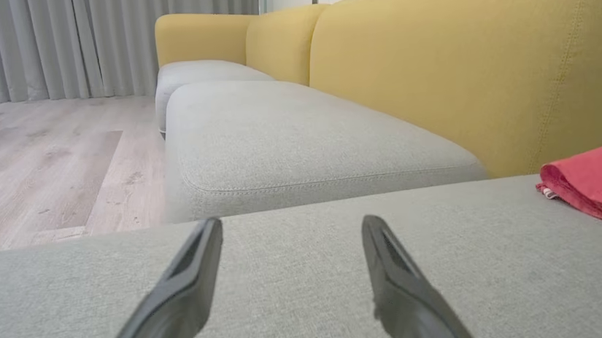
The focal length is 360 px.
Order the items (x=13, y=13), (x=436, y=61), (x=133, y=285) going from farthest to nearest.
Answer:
(x=13, y=13), (x=436, y=61), (x=133, y=285)

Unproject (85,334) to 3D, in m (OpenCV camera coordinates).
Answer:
(-0.115, 0.088, 0.178)

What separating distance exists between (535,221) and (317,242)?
199 millimetres

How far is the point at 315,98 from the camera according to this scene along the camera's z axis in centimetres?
100.4

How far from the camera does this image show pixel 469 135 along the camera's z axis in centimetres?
74.0

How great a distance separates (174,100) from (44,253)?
3.305 feet

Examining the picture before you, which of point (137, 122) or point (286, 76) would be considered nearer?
point (286, 76)

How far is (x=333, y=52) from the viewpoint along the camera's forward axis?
1.35 meters

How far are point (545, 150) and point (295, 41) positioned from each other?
1.25 metres

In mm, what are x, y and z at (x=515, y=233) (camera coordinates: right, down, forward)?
(175, 53, 290)

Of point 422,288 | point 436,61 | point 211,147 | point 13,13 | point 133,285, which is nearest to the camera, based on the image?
point 422,288

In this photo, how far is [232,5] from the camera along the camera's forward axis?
3.30m

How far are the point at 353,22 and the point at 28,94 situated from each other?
118.92 inches

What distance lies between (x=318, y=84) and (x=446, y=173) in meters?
0.95

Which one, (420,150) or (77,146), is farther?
(77,146)

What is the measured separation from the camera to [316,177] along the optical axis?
533 mm

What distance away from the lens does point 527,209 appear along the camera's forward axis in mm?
342

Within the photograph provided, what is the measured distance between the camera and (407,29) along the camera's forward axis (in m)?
0.93

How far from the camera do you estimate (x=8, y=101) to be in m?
2.89

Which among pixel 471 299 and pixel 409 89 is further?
pixel 409 89

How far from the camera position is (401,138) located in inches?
26.10

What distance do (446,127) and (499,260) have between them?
60.0 centimetres

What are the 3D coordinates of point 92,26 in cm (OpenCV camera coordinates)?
(-173.5, -118.9, 297.2)
